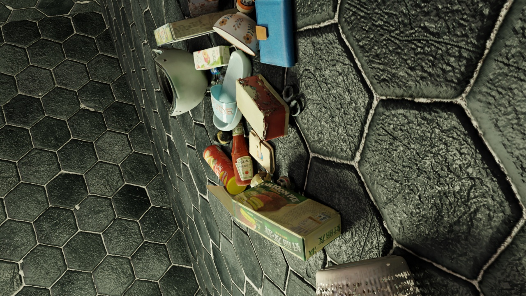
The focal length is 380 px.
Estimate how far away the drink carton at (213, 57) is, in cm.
107.0
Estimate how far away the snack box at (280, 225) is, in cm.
83.6
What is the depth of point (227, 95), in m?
0.969
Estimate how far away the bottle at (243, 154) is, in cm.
110.1
